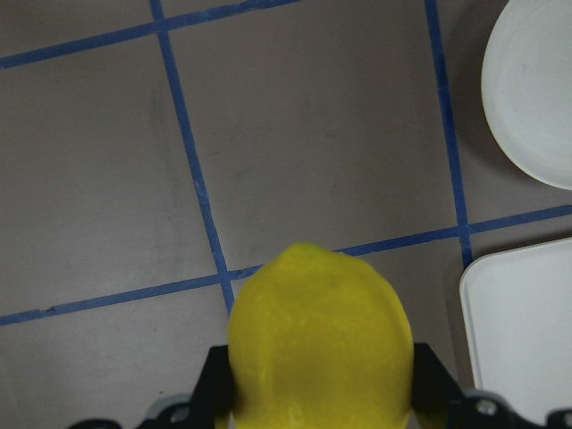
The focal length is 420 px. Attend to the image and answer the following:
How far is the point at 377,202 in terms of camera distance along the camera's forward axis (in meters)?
0.40

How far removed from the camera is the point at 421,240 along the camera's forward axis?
0.40 m

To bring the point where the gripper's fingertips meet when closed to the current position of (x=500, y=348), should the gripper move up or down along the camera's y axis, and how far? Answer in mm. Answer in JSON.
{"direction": "down", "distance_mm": 78}

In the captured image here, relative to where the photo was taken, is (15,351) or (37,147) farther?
(15,351)

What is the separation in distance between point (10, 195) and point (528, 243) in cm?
50.1

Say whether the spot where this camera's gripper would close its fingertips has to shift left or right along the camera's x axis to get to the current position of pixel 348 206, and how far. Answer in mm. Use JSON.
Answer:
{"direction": "right", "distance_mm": 46}

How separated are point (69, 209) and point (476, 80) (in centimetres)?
39.8

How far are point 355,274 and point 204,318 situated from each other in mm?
312

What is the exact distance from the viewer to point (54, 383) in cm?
43.3

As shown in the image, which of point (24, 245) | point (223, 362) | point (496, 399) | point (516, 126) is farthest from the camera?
point (24, 245)

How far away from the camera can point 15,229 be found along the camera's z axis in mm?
403

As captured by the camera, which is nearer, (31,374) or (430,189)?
(430,189)

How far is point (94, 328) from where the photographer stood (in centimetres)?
42.1

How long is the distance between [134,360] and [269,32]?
34.7cm

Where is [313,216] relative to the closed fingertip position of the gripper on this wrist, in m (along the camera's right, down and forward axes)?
(0.013, -0.056, 0.238)

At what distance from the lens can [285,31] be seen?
0.37 m

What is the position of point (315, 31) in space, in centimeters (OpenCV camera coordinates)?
(2.4, -16.1, 36.7)

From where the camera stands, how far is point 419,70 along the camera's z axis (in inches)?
14.65

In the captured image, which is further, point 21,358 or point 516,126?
point 21,358

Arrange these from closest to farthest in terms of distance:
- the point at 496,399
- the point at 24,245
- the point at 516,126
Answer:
the point at 496,399 < the point at 516,126 < the point at 24,245

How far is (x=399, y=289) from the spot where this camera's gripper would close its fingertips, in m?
0.27

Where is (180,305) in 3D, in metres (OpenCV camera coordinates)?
(-0.107, 0.091, 0.416)

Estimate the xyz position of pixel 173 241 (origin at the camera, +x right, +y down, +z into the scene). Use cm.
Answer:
(-11.1, 2.6, 40.4)

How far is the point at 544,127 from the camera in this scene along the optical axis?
37.6 centimetres

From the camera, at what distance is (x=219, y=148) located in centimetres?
38.7

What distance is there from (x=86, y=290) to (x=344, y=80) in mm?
321

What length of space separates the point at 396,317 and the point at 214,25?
0.32 meters
